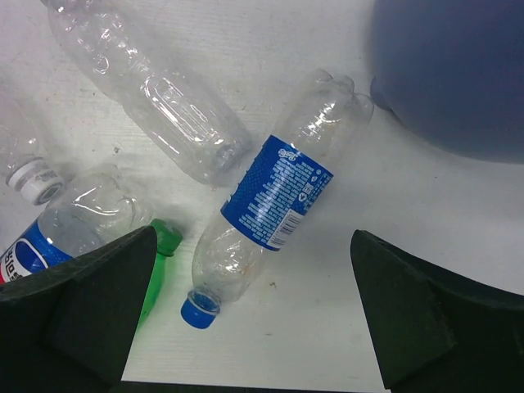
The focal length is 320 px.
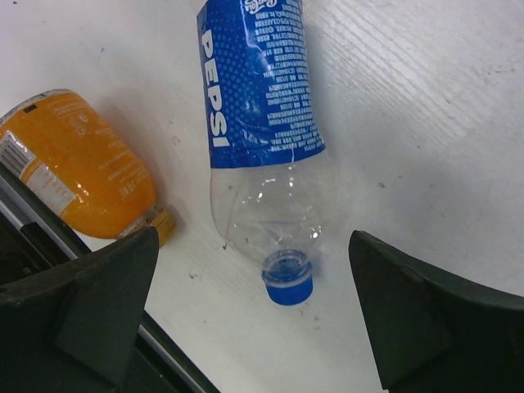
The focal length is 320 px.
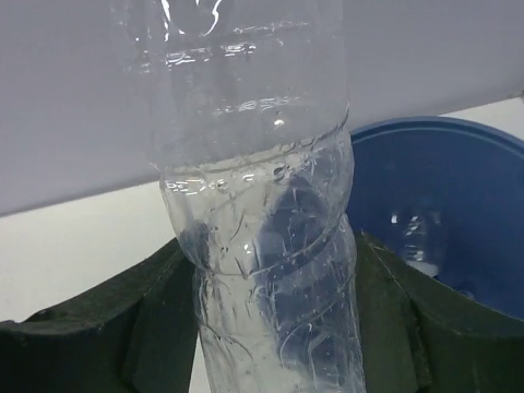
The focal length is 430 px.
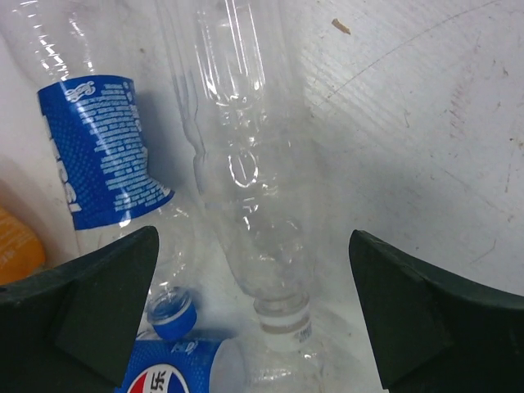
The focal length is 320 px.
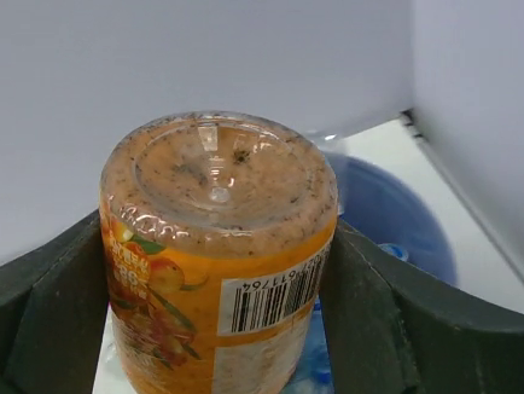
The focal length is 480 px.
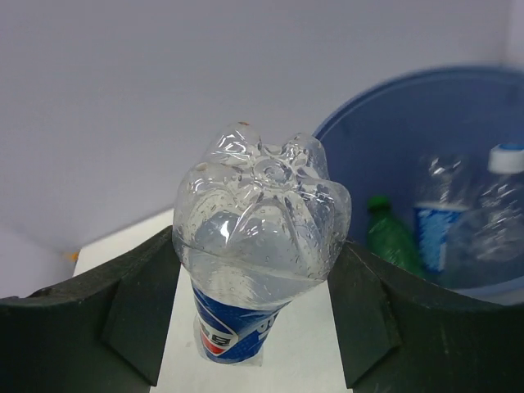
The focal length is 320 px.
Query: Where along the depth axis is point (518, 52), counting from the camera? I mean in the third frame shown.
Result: 0.604 m.
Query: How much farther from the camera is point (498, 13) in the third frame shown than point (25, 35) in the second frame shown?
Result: 0.295 m.
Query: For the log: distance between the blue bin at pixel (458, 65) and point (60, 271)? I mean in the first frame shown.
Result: 0.194 m.
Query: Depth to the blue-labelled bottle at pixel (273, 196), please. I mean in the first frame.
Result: 0.240 m.
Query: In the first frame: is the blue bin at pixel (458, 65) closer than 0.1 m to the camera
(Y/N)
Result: N.
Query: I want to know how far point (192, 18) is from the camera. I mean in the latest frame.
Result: 0.502 m.
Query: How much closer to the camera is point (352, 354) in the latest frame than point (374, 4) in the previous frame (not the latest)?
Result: 0.516 m.
